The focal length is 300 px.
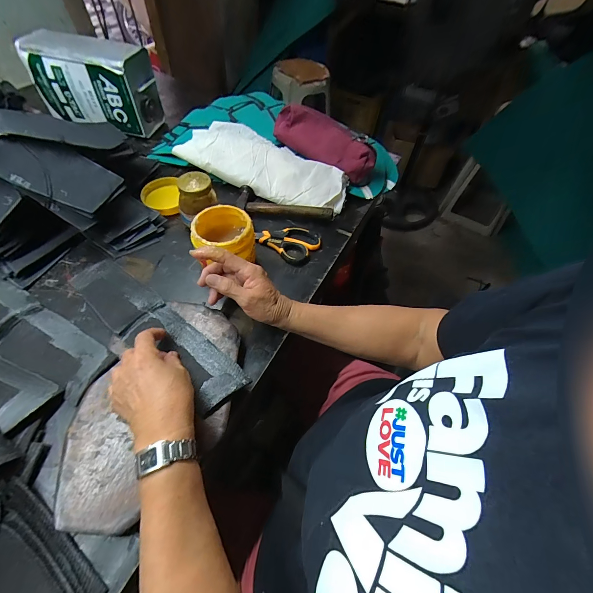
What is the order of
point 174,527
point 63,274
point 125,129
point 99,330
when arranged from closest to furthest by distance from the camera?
point 174,527 → point 99,330 → point 63,274 → point 125,129

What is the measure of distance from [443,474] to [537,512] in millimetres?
65

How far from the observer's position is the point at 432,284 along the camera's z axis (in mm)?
1517

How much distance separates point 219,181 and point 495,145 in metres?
1.34

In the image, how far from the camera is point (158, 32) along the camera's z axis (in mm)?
1281

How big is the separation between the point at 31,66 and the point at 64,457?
0.79 m

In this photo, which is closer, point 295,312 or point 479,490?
point 479,490

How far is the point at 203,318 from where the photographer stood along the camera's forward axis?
1.428 ft

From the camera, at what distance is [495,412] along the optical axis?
197 mm

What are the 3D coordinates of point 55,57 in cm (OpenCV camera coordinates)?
(-48.9, -48.4, 61.2)

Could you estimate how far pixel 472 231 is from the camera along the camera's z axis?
1619 mm

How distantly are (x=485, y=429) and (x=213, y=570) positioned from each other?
0.769 ft

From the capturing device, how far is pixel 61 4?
1170 millimetres

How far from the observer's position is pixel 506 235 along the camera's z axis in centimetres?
157.7

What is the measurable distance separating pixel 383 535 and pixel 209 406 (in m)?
0.23

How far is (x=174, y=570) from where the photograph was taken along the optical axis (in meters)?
0.23

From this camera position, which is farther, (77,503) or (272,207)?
(272,207)

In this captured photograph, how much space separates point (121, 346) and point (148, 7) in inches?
61.19

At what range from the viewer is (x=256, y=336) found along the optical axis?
1.480 feet

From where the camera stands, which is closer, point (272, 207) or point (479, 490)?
point (479, 490)

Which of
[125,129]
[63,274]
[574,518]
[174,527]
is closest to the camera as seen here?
[574,518]

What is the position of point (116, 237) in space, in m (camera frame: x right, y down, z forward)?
(-0.305, -0.100, 0.512)

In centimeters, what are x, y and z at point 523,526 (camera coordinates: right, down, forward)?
(11.2, 11.4, 14.9)
